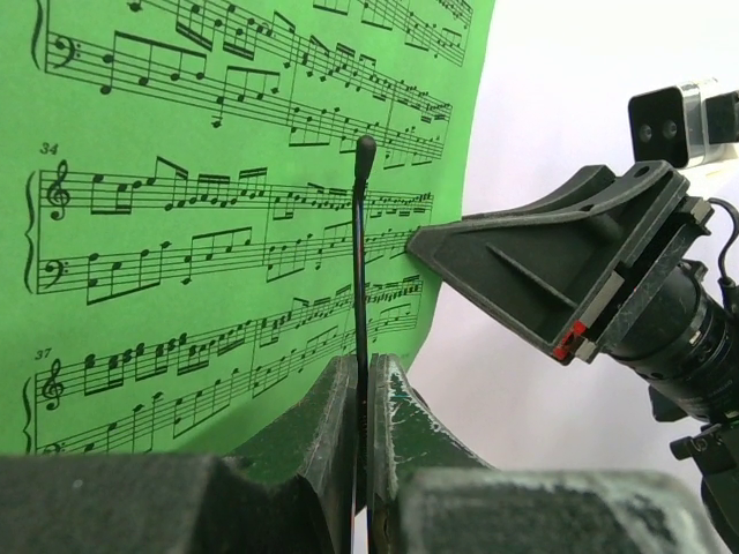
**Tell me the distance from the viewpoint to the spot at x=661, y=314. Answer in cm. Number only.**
21.8

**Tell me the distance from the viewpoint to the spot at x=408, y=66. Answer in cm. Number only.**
17.2

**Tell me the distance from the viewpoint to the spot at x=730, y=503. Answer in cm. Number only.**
21.5

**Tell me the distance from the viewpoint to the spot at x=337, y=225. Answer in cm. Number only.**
16.8

